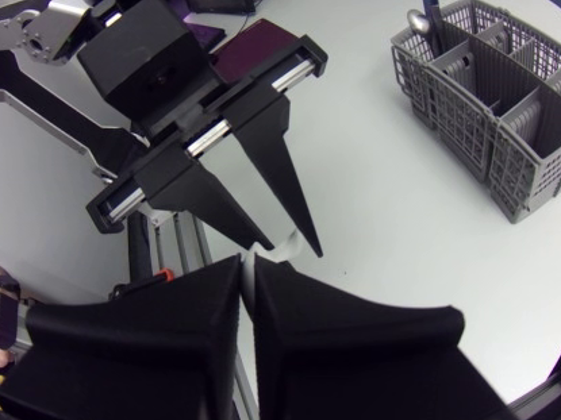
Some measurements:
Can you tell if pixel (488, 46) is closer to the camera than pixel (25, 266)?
Yes.
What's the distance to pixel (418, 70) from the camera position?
Around 27.2 cm.
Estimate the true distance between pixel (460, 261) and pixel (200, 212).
Around 25.9 cm.
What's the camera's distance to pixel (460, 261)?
Around 26.9 cm.
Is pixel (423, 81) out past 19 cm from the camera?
Yes.
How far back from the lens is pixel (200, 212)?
Around 14.2 cm.
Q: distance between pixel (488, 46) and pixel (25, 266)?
Around 149.9 cm.
